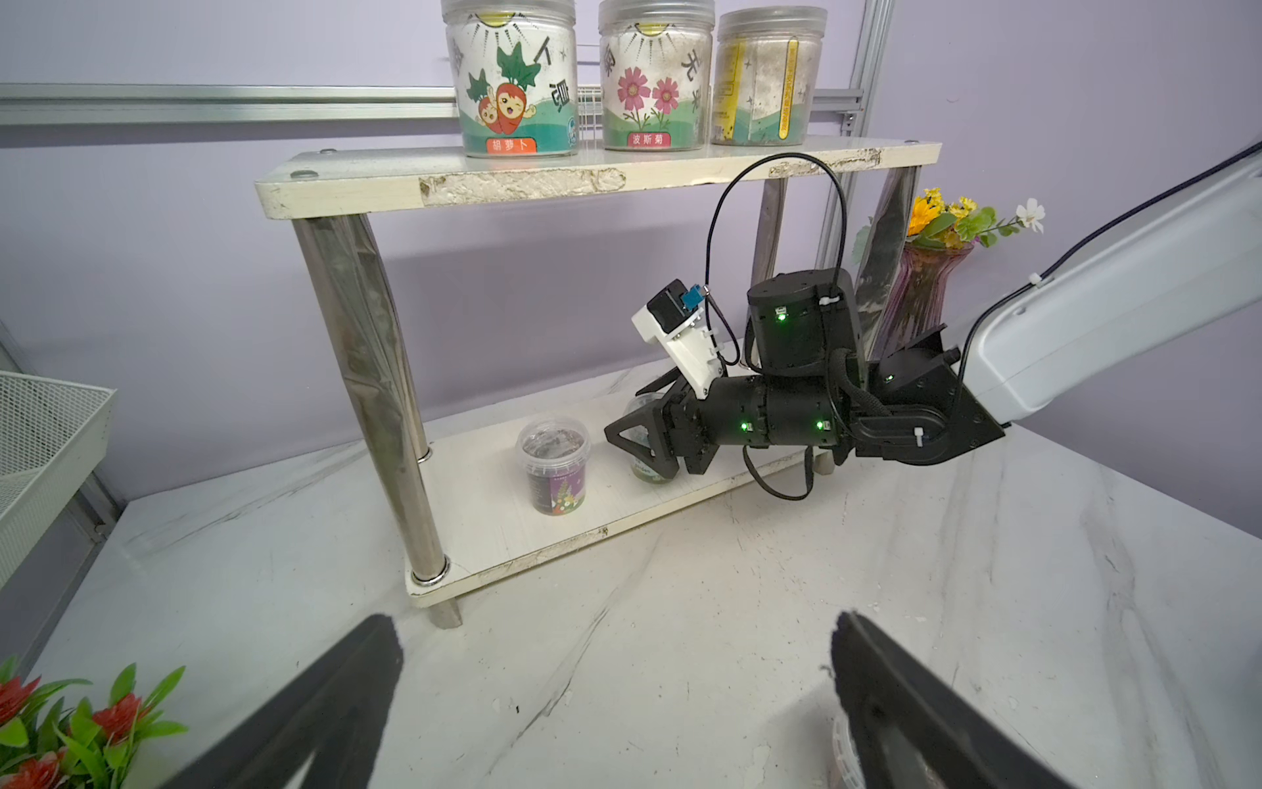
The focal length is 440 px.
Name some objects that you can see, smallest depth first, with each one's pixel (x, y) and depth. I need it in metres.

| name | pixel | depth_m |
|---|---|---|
| red artificial flower | [117, 721] | 0.240 |
| yellow flower bouquet | [934, 223] | 0.578 |

